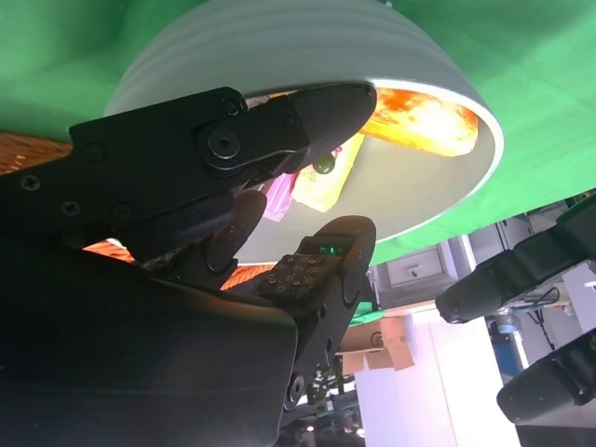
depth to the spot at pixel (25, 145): 24.4 centimeters
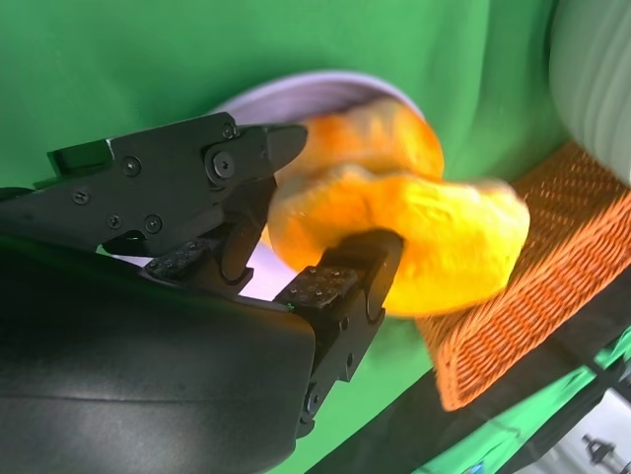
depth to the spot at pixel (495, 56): 24.7 centimeters
